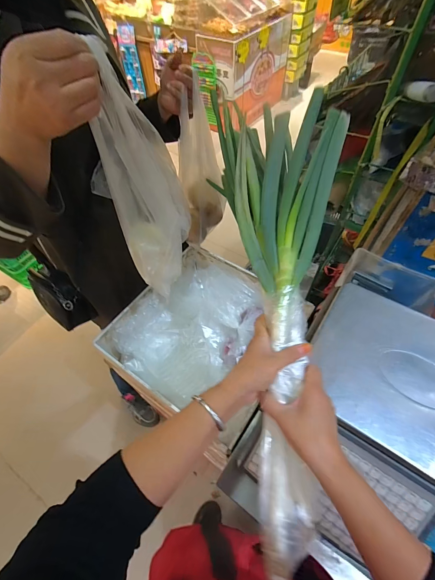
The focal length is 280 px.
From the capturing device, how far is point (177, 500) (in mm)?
1188

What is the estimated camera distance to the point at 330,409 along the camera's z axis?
13.42 inches

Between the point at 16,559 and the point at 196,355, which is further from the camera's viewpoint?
the point at 196,355

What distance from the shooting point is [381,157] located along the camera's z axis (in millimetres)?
637

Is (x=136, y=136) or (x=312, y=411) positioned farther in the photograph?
(x=136, y=136)

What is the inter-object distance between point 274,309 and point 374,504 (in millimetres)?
230

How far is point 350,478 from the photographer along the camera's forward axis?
29.0 centimetres

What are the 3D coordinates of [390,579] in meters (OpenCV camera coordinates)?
(0.152, 0.254, 0.242)

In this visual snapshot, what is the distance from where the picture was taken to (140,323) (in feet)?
2.388

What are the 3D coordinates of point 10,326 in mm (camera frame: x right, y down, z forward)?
(-1408, 248, 1905)

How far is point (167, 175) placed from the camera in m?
0.456

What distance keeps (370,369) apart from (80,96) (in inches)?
21.92

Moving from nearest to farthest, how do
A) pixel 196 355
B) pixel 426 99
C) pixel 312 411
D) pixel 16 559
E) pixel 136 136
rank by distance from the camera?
pixel 16 559 → pixel 312 411 → pixel 136 136 → pixel 426 99 → pixel 196 355

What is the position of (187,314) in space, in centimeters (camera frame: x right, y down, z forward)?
(-8.7, 7.1, 81.3)

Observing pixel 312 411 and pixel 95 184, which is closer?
pixel 312 411

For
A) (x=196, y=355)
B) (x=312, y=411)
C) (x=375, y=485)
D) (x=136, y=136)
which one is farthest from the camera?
(x=196, y=355)

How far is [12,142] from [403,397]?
2.156ft

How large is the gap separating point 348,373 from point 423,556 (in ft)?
0.791

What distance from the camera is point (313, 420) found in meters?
0.325

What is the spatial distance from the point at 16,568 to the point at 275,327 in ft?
1.099

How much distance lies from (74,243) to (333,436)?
1.995 feet

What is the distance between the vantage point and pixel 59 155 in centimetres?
49.6

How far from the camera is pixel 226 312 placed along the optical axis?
30.07 inches
